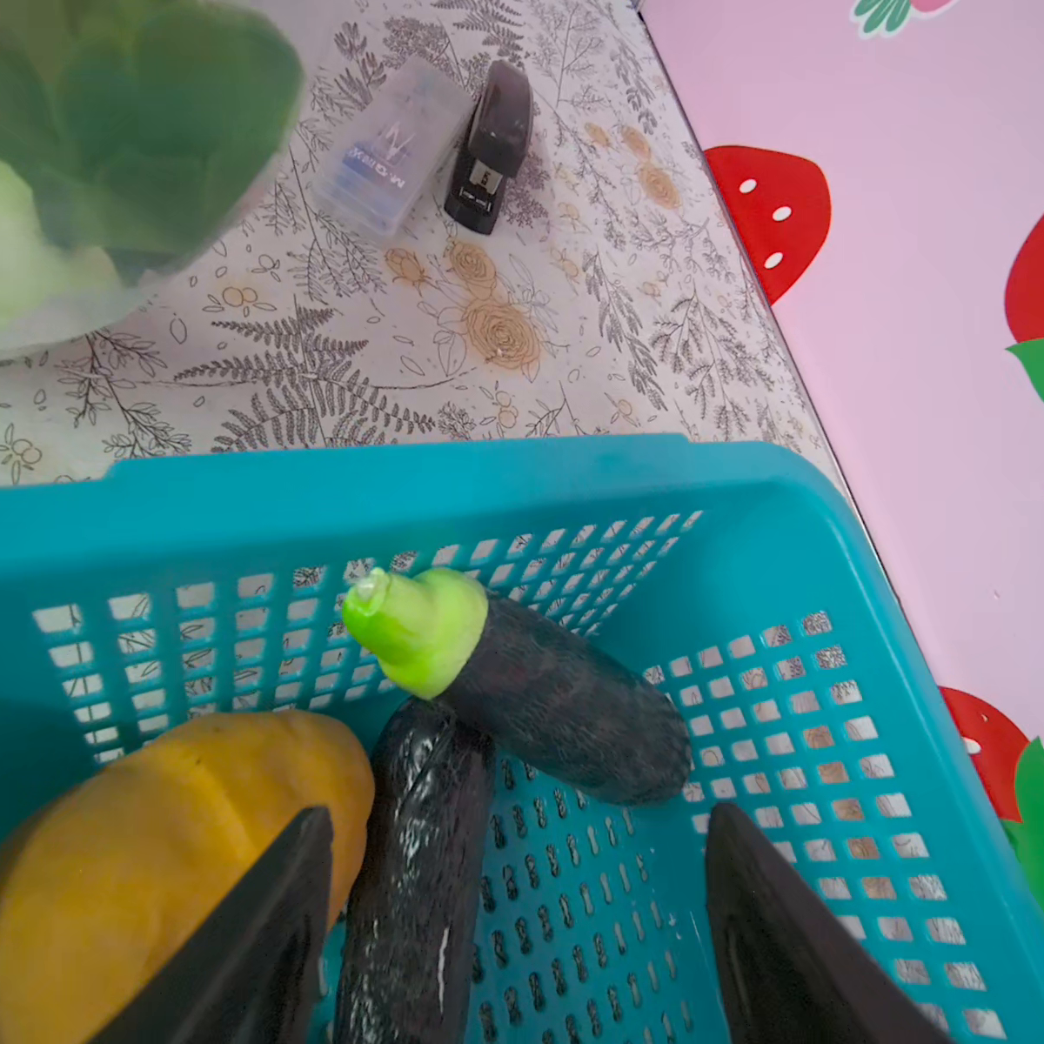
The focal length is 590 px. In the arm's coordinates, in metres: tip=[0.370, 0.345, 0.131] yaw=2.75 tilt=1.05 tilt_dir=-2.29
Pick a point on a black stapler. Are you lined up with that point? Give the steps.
Black stapler: at (494, 144)
Going straight down, the gripper lands at: (368, 845)
Offset right in the picture ≈ 0.026 m
Offset up in the picture ≈ 0.286 m
Picture right, in the arm's axes = (cos(yaw), sin(yaw)) = (cos(2.75), sin(2.75)) = (-0.924, 0.382)
Picture up, in the arm's axes = (-sin(yaw), cos(yaw)) = (-0.382, -0.924)
Move = offset right × picture right + offset up × picture up = 0.026 × (-0.924, 0.382) + 0.286 × (-0.382, -0.924) = (-0.133, -0.254) m
Target = tip + move = (0.370, 0.345) + (-0.133, -0.254) = (0.237, 0.091) m
Length of the move = √((-0.133)² + (-0.254)²) = 0.287 m
Lined up (within 0.02 m)? 0.287 ≥ 0.02, so no
